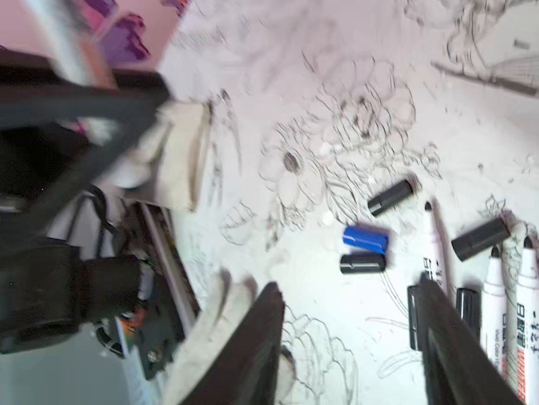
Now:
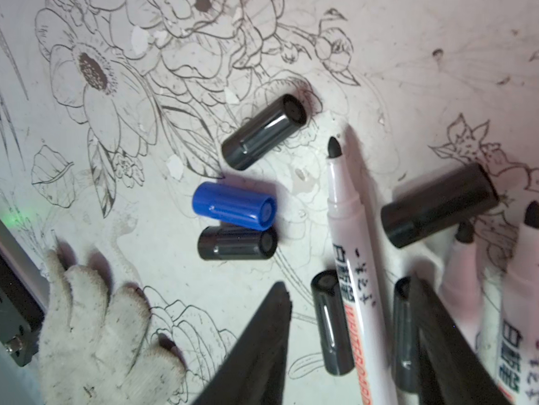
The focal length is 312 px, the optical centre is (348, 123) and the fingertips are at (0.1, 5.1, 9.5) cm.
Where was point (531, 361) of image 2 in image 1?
[532, 326]
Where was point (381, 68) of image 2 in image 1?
[453, 171]
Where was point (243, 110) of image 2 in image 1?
[377, 188]
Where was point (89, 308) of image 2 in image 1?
[232, 322]
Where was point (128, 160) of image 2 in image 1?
[297, 213]
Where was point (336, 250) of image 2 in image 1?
[425, 263]
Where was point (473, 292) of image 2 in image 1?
[500, 288]
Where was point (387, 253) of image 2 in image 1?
[453, 266]
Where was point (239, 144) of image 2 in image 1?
[376, 203]
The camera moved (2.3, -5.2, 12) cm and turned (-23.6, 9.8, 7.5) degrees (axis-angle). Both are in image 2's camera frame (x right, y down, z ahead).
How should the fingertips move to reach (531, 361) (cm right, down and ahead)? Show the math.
Same point in image 1: (532, 326)
Lens distortion: small
Corrected for the turn = (532, 326) rotated by (23.6, -9.8, -7.5) degrees = (459, 150)
Disparity in y = 150 - 361 = -211 px
Pixels from centre = 150 - 123 = 27 px
Depth = (focal length * move down - pixels from centre * move ahead) / disparity = (312 * (-5.2) - 27 * 12) / (-211) = (-1622.4 - 324) / (-211) = -1946.4 / (-211) = 9.2 cm
Right of the camera ≈ 5.4 cm
Down from the camera ≈ 6.5 cm
Offset = (right, down, depth) - fingertips = (5.4, 6.5, 9.2) - (0.1, 5.1, 9.5) = (5.3, 1.4, -0.3) cm
If I closed now, would that point be between the fingertips? no
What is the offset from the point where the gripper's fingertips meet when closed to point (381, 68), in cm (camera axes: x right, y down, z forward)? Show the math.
Same point in image 1: (453, 171)
Lens distortion: small, but non-square pixels can throw off triangulation
Depth ≈ 10.2 cm
Right of the camera = (x - centre x) * depth / focal length = (381 - 348) * 10.2 / 312 = 1.1 cm
Down from the camera = (y - centre y) * depth / focal length = (68 - 123) * 10.2 / 312 = -1.8 cm
Offset = (right, down, depth) - fingertips = (1.1, -1.8, 10.2) - (0.1, 5.1, 9.5) = (1.0, -6.9, 0.7) cm
If I closed now, would that point be between the fingertips? no
